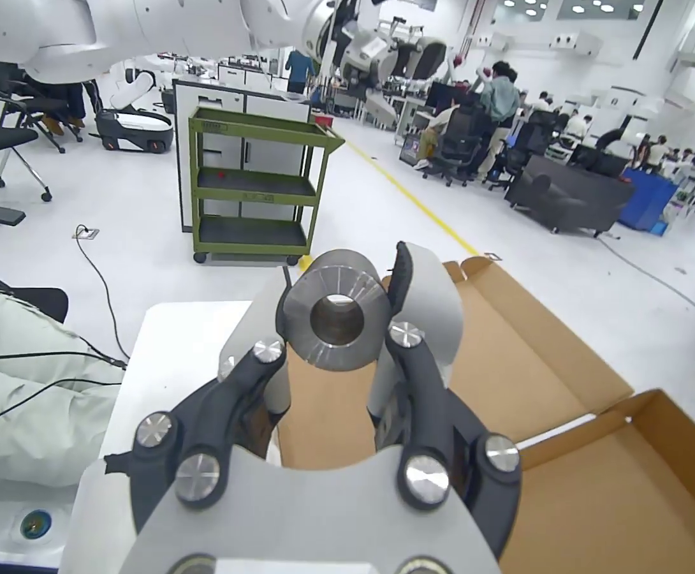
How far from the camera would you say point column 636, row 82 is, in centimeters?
407.5 cm.
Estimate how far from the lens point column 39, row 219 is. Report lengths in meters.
The camera is 1.591 m from point column 39, row 219.
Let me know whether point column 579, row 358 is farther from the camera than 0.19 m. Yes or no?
yes
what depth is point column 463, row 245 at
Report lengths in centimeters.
I'd estimate 240.1 cm.
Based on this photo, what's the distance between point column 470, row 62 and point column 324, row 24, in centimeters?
I get 680.7 cm.
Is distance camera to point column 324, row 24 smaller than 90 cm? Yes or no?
yes
